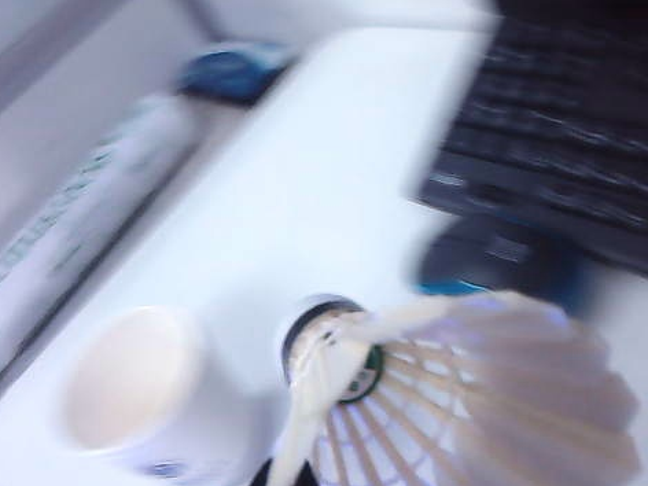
What depth does the camera see the long shuttlecock tube at (39, 268) at?
A) 129 centimeters
B) 85 centimeters
C) 195 centimeters
D) 56 centimeters
Answer:
D
What distance separates the point at (617, 132) from the camera?
A) 32 centimeters
B) 90 centimeters
C) 150 centimeters
D) 54 centimeters
Answer:
A
So how far is the long shuttlecock tube at (39, 268) from the white paper cup at (144, 401)?
A) 65 centimeters
B) 33 centimeters
Answer:
B
Can you tell how far the white paper cup at (144, 401) is from the camera?
A) 62 centimeters
B) 284 centimeters
C) 132 centimeters
D) 29 centimeters
Answer:
D
what is distance of the point at (456, 206) to the camera
A) 78 centimeters
B) 37 centimeters
C) 165 centimeters
D) 350 centimeters
Answer:
B
Let me know the depth of the point at (100, 133).
A) 71 centimeters
B) 49 centimeters
Answer:
A
Which sits in front relative to the camera, the point at (69, 111) or the point at (639, 142)?
A) the point at (639, 142)
B) the point at (69, 111)
Answer:
A
Can you tell if the point at (320, 234) is closer to the camera than the point at (39, 66)?
A) No
B) Yes
Answer:
B
